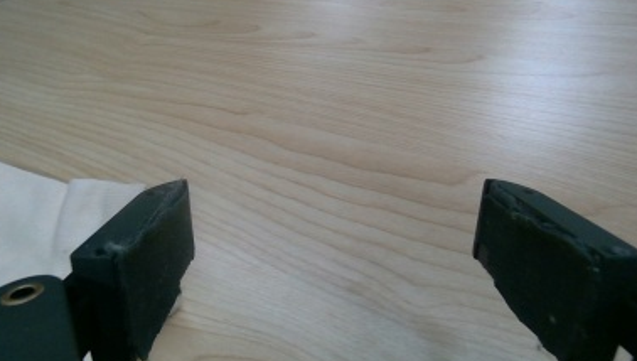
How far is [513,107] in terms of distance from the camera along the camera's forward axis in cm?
20.2

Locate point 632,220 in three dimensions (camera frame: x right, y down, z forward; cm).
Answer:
(12.7, 1.6, 15.2)

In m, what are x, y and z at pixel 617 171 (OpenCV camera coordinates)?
(0.133, -0.004, 0.168)

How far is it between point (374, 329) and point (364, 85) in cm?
14.7

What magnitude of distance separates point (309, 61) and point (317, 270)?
0.156m

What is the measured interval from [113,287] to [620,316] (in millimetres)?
89

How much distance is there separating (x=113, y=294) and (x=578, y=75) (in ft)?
0.821

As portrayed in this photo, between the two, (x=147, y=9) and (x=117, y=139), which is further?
(x=147, y=9)

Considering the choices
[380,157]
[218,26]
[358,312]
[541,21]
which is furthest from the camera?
[218,26]

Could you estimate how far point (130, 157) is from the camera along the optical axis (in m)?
0.209

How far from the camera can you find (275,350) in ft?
0.437

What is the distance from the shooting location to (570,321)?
68 mm

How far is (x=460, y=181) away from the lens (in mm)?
173

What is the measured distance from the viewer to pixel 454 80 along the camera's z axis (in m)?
0.222

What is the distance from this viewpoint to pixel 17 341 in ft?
0.163

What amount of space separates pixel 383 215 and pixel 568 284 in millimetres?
99

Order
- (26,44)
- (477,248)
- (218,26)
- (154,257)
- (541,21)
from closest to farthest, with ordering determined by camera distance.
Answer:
(154,257) → (477,248) → (541,21) → (218,26) → (26,44)

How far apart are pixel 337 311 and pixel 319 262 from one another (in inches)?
0.87

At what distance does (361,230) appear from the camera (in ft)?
0.530

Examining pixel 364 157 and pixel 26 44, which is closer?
pixel 364 157

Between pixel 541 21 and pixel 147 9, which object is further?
pixel 147 9

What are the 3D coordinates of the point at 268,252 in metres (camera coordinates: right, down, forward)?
(-0.022, 0.031, 0.159)

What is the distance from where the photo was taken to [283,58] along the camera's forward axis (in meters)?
0.258
